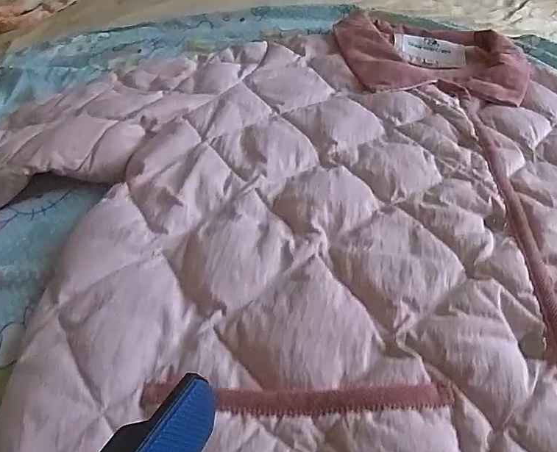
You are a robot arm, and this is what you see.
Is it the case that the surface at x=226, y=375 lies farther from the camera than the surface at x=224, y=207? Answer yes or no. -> no
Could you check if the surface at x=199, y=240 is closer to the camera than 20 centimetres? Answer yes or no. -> no
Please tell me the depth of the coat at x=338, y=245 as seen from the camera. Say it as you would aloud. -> twenty-seven centimetres
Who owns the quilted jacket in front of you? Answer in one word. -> Unknown
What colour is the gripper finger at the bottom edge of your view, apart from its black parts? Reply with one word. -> Blue
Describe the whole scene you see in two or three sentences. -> A pale pink quilted jacket with a darker pink collar and trim is laid out flat, filling most of the view. Beneath it is a light blue patterned fabric, with cream-coloured fabric beyond. A blue and black gripper finger reaches in from the bottom, near the trimmed pocket.
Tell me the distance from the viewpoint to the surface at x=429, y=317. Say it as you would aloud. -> twenty-three centimetres
